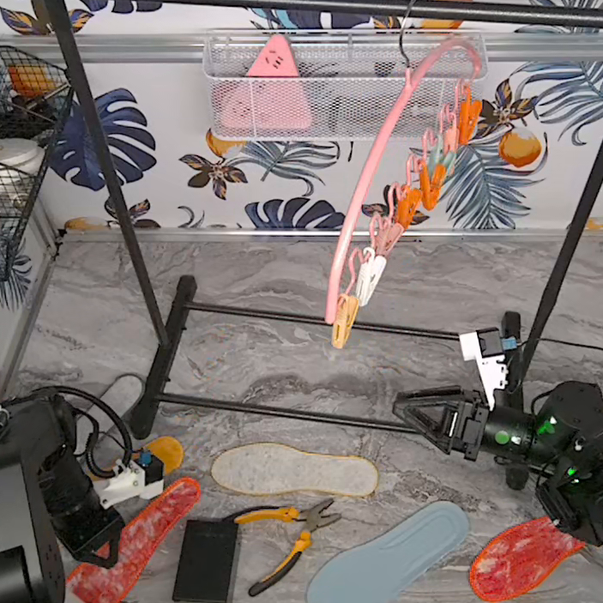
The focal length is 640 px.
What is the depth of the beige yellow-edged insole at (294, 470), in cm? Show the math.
Edge pixels: (210, 468), (378, 473)
True size ~ 24.5 cm
Size in the image = sqrt((378 - 210)**2 + (473 - 468)**2) = 168 px
Distance from the camera = focal length * true size / size in the image = 640 * 24.5 / 168 = 93.3 cm
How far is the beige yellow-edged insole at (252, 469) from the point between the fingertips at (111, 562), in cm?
22.1
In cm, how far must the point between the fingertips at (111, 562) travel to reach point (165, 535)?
7.5
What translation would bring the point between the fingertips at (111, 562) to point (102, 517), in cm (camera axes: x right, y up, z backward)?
1.1, 8.0, 6.4
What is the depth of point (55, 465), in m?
0.716
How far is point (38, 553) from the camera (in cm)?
46.8
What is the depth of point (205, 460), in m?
0.949
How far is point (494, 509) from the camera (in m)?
0.903
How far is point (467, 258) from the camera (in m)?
1.211
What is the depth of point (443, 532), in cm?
87.6
